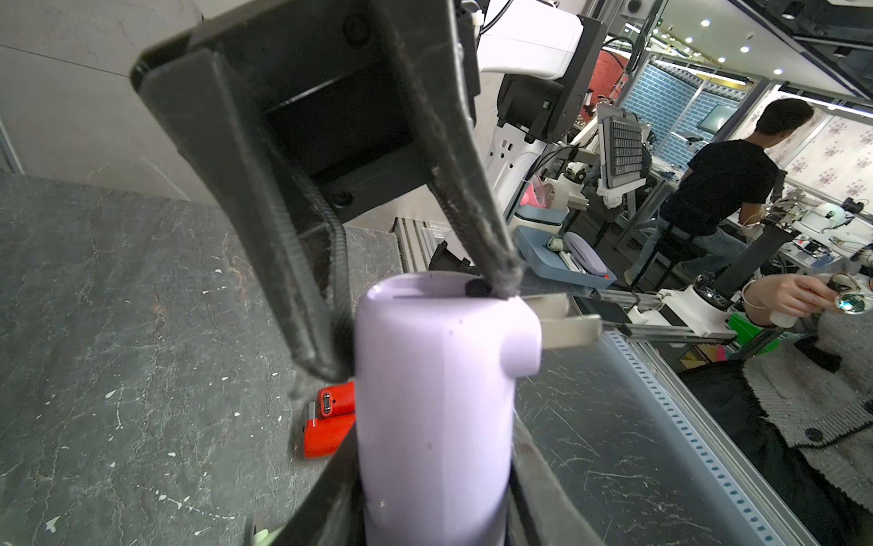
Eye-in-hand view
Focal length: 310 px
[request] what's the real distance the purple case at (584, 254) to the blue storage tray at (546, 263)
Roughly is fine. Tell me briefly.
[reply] Straight line: 0.16 m.
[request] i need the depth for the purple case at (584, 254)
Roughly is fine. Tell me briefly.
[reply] 0.86 m, roughly.
